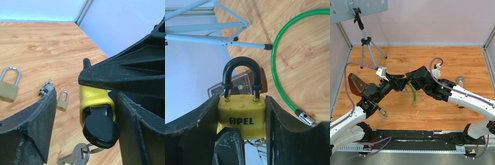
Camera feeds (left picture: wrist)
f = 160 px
Operator: The distance from the gripper fingertips to the key at x=100, y=130 is what?
[a] 0.055 meters
[b] 0.078 meters
[c] 0.039 meters
Robot: a
